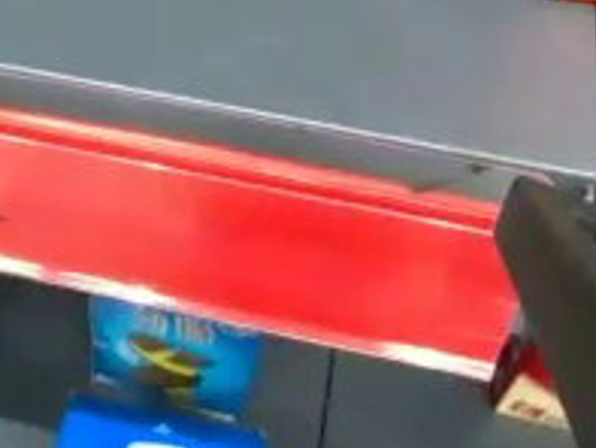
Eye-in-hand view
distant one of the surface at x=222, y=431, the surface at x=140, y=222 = the surface at x=222, y=431
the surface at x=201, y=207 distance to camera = 0.22 meters
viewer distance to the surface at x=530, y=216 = 0.12 meters
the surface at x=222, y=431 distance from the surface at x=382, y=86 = 0.32 meters
